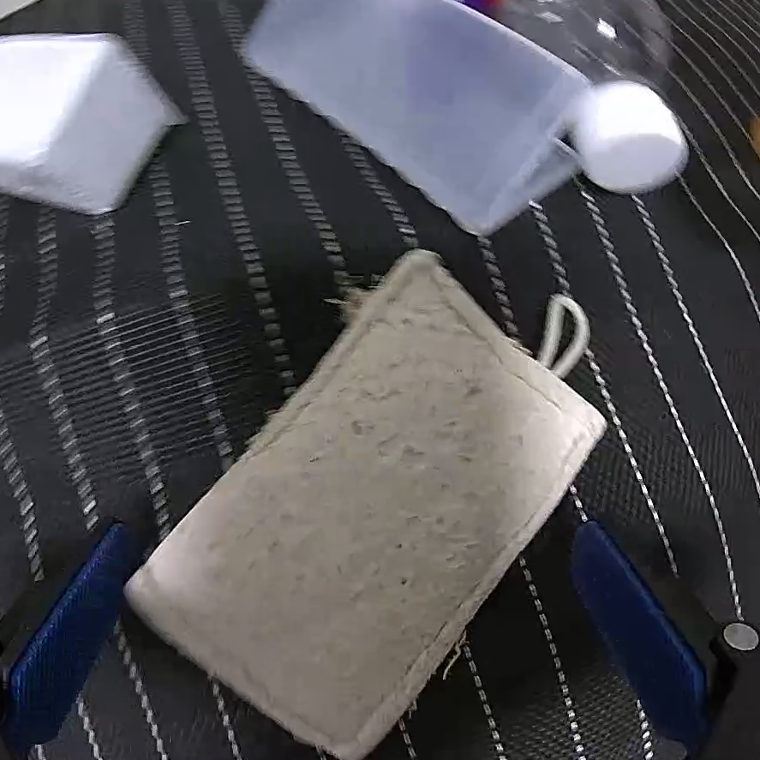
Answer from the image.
> To pick up the sponge at 368,527, how wide is it across (m)?
0.06 meters
> Compute the depth of the sponge at 368,527 in camera coordinates. Answer in m.
0.10 meters
